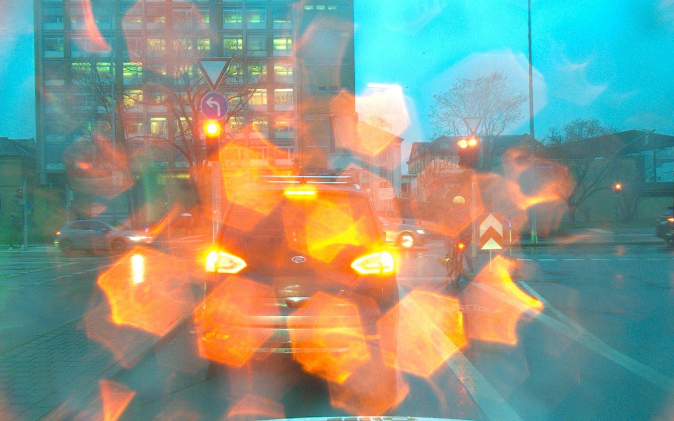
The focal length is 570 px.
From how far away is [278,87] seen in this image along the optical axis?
41.6ft

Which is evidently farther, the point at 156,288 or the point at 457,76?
the point at 457,76

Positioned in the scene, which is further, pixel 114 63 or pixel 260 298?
pixel 114 63

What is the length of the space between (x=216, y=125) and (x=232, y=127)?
1.15 feet

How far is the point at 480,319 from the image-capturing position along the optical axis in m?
12.3

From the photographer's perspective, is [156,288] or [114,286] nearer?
[156,288]

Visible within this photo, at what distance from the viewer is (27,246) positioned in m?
29.7

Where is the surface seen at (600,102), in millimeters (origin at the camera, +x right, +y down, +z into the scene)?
(5360, -2066, 11767)

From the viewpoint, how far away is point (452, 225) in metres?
12.5

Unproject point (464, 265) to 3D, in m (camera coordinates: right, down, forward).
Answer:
(2.68, 1.22, 12.47)

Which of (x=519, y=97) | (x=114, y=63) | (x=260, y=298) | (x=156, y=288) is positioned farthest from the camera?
(x=519, y=97)

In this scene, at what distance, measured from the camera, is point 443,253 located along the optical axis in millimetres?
12604

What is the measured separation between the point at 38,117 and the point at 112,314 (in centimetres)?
7958

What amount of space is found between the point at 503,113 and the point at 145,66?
9.14 meters

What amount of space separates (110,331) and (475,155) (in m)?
8.61

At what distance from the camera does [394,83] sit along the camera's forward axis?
614 inches

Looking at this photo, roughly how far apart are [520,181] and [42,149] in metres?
78.1

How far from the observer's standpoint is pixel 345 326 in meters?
4.67

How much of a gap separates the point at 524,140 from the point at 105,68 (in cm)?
895

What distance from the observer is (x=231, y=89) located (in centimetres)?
1255

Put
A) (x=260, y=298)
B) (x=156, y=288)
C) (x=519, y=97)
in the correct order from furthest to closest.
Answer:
(x=519, y=97), (x=156, y=288), (x=260, y=298)

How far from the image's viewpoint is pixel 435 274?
1252cm

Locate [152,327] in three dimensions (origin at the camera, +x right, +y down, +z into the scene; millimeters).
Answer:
(-2264, 1372, 6771)
